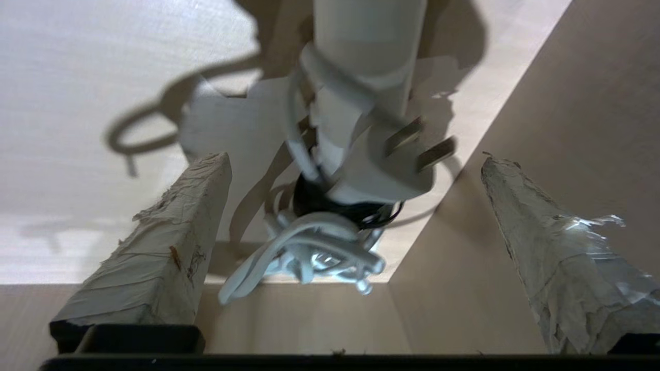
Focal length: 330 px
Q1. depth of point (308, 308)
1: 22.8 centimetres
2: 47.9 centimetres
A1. 1: 22.8 centimetres

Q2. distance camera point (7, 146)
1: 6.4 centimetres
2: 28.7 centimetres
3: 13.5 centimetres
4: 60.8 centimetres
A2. 3: 13.5 centimetres

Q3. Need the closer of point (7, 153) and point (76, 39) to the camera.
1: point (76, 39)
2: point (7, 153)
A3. 1: point (76, 39)

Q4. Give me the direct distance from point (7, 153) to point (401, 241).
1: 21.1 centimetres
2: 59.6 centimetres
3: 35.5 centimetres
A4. 1: 21.1 centimetres

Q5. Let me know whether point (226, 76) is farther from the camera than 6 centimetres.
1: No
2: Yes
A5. 2: Yes

